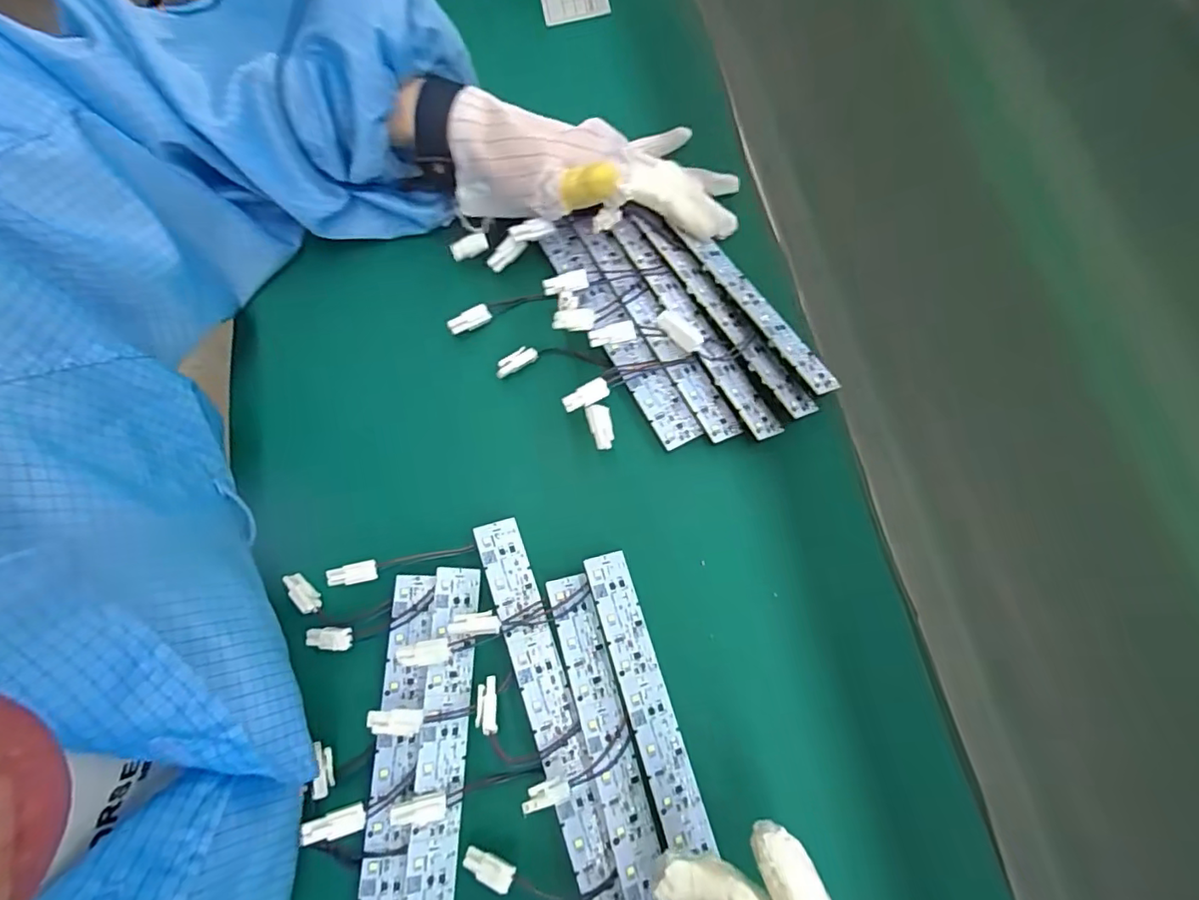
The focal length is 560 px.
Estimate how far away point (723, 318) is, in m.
0.335
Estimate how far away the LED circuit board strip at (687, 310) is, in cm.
33.5
